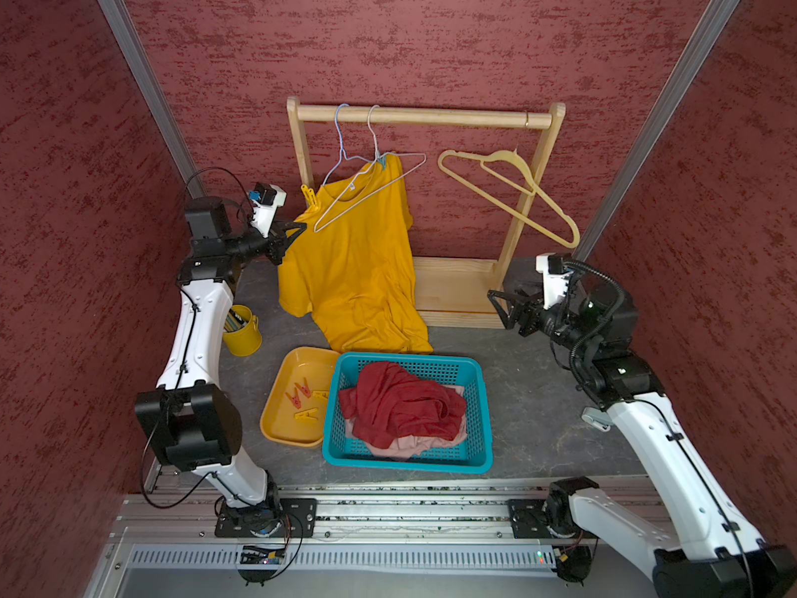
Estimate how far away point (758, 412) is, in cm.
65.5
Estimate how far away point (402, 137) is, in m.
0.919
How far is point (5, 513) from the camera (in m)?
0.533
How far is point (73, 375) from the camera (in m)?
0.646
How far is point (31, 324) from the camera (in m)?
0.568
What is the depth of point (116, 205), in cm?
74.4
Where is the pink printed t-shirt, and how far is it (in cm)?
(409, 447), 80.3 cm
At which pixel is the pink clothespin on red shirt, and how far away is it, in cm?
(306, 389), 92.4 cm
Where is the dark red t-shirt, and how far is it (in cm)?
(387, 406), 76.5 cm
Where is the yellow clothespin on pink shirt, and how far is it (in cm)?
(305, 413), 88.5 cm
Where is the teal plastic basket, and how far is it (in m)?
(468, 455), 0.825 m
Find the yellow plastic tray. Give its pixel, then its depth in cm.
(294, 414), 88.1 cm
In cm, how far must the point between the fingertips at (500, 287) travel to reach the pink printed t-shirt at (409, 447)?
40.6
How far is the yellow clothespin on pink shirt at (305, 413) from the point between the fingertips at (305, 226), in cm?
45.4
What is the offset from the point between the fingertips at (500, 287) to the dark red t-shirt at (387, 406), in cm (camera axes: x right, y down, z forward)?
-21.8, 25.1, 6.8
